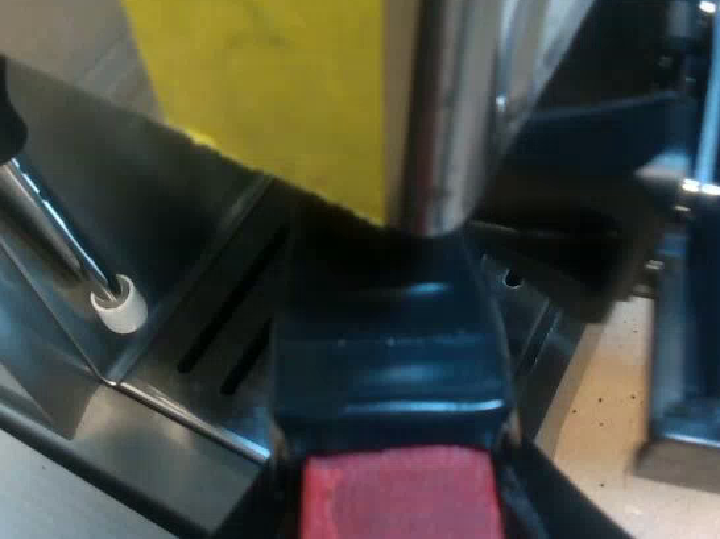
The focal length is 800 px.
Question: does the camera sit more than 30 centimetres from the spot at 712,186
True or false?
Answer: false

Question: What's the 3D distance the spot at 712,186 to the spot at 398,144, in centimeters? Just the number.
Answer: 9.0

Question: In terms of distance to the camera, which is greater: the spot at 412,345 or the spot at 398,144?
Answer: spot at 412,345

